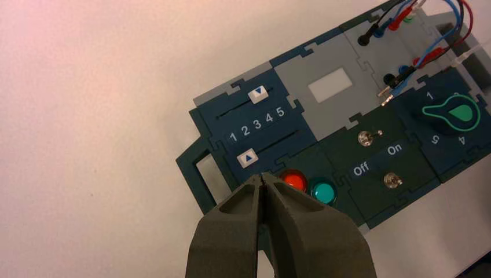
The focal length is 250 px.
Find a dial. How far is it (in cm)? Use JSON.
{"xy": [461, 113], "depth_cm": 27.2}
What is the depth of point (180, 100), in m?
0.348
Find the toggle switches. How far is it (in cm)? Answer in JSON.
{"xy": [392, 180], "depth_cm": 27.8}
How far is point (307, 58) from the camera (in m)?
0.298
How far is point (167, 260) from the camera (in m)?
0.316
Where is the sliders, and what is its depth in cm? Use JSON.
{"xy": [248, 157], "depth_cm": 27.0}
